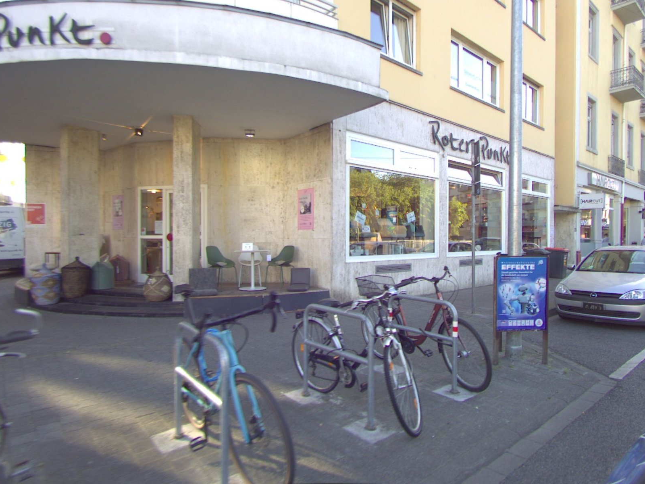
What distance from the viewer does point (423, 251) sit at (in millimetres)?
9821

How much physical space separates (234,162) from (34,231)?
5.52 meters

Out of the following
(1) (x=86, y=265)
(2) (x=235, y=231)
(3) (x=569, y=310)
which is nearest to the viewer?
(3) (x=569, y=310)

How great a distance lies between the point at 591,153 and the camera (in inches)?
683

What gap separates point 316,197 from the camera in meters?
8.22

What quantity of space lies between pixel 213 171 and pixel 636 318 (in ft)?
28.0

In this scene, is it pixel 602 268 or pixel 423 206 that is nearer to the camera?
pixel 602 268

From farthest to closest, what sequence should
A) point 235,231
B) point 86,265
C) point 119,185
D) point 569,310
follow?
point 119,185
point 235,231
point 86,265
point 569,310

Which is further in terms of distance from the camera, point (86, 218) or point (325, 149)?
point (86, 218)

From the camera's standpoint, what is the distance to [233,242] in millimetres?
9138

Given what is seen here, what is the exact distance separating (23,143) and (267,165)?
6190 millimetres

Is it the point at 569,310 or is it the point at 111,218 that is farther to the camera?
the point at 111,218

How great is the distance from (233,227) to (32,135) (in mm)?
5084

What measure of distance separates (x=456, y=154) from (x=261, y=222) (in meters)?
5.55

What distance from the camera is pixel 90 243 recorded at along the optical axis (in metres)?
10.2

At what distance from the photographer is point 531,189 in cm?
1345

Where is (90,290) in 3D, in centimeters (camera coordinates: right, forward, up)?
(-473, 830, -94)

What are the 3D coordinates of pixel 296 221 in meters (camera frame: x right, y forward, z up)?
(-0.56, 8.80, 0.43)

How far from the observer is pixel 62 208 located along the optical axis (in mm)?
8251

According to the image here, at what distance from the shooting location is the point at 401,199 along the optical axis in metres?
20.5

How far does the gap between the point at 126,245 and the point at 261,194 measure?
12.0 feet

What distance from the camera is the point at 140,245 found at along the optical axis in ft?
39.2

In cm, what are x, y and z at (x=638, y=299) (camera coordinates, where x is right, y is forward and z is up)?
(524, 653, -92)
